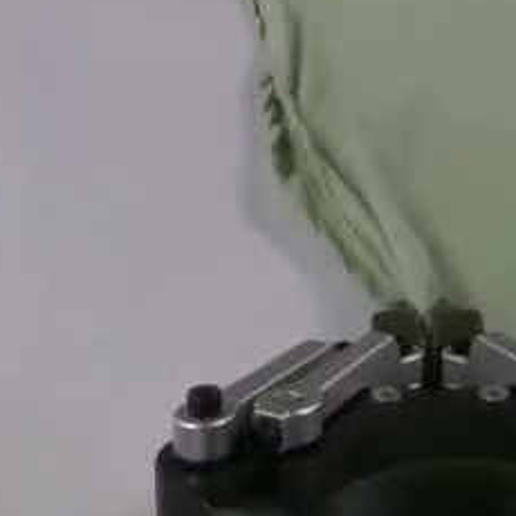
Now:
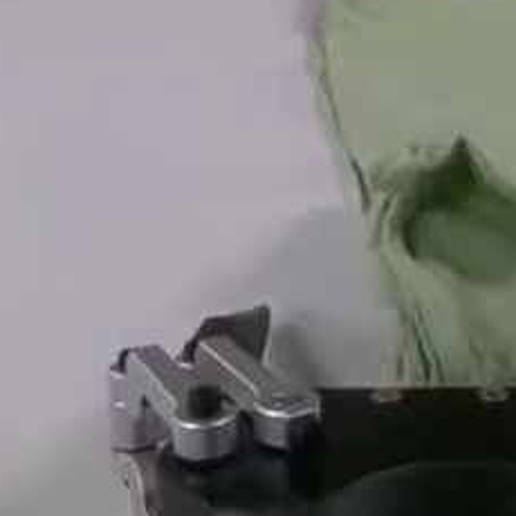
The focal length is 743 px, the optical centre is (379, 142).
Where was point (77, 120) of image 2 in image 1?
out of view
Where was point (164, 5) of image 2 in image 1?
out of view
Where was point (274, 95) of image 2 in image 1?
out of view
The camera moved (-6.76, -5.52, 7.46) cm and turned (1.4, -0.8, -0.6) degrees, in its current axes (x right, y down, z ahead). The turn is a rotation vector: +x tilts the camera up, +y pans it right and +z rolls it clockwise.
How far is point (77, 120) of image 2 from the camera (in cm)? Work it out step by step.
In image 1: out of view, so can't triangulate
Estimated depth ≈ 31.7 cm
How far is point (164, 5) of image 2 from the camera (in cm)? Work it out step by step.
In image 1: out of view, so can't triangulate
Estimated depth ≈ 41.4 cm
